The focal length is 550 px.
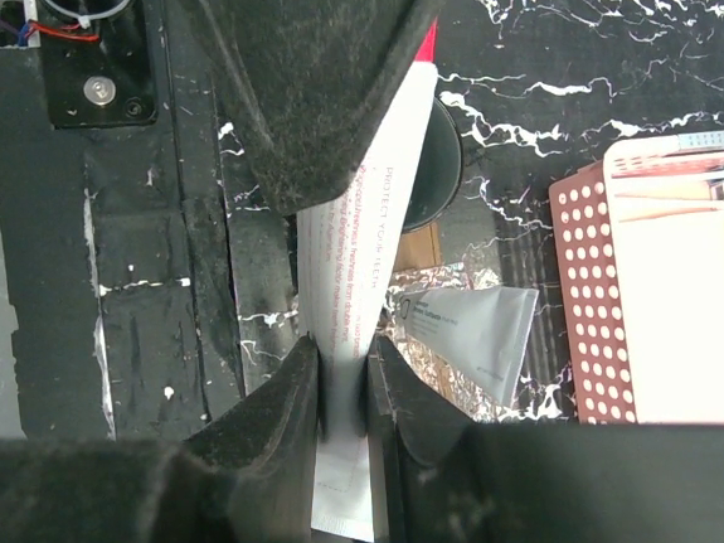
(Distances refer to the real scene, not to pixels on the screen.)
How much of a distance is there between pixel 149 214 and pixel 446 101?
24.3 cm

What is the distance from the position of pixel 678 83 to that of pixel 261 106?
531 millimetres

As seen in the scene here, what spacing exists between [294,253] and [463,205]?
141 mm

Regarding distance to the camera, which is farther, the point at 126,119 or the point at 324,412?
the point at 126,119

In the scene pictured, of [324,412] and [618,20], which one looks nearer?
[324,412]

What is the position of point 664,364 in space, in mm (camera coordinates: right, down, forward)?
(261, 81, 474)

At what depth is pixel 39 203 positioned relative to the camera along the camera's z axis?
1.183 ft

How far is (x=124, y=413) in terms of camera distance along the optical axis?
370 mm

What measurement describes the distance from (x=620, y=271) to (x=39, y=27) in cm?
42.4

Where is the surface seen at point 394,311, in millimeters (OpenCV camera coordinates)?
(18, 23, 309)

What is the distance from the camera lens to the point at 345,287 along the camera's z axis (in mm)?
121

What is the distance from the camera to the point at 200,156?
1.287 ft

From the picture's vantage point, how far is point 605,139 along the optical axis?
472mm

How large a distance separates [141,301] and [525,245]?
299mm

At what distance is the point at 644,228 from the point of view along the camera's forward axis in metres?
0.472

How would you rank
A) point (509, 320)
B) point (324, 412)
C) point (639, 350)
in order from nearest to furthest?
point (324, 412)
point (509, 320)
point (639, 350)

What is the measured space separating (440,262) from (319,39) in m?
0.333

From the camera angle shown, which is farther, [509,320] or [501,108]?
[501,108]

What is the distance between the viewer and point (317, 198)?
8.6cm

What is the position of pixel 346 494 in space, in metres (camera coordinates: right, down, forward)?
(-0.004, 0.065, 0.157)

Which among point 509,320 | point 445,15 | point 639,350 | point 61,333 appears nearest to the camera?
point 509,320

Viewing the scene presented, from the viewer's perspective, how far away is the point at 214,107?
0.396 meters

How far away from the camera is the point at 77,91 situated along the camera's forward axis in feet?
1.200
